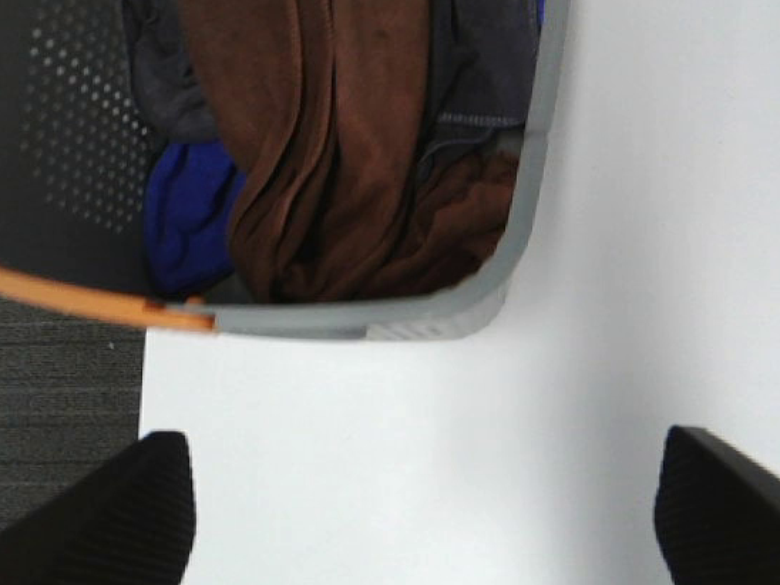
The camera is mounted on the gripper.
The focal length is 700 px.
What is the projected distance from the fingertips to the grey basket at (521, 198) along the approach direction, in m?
0.175 metres
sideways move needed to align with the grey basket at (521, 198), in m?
Right 0.041 metres
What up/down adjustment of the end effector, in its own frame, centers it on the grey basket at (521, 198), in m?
Up 0.009 metres
